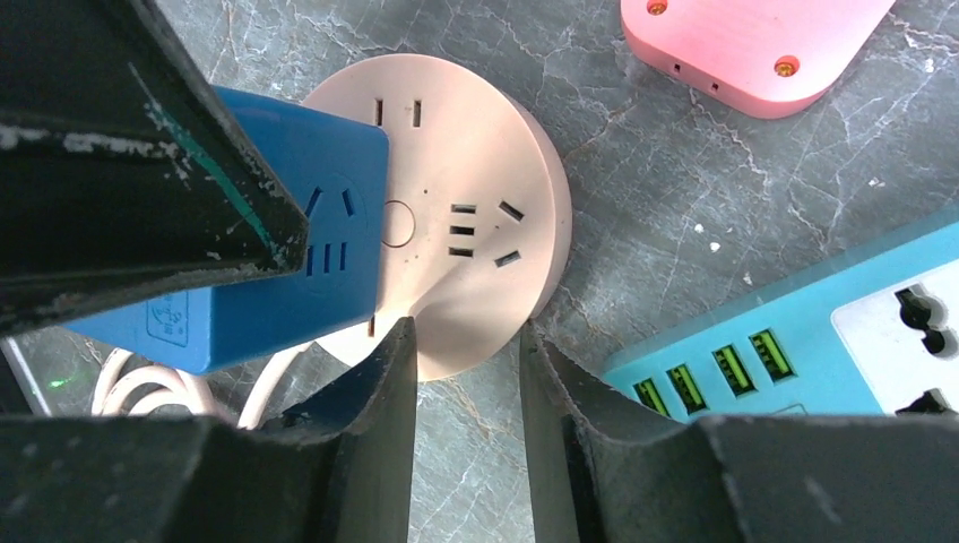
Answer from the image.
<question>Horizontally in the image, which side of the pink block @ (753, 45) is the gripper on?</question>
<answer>left</answer>
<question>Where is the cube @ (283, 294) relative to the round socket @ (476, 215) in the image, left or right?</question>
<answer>left</answer>
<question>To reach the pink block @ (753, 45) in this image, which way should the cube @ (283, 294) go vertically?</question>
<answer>up</answer>
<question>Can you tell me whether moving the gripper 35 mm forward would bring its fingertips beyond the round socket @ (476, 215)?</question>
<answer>yep</answer>
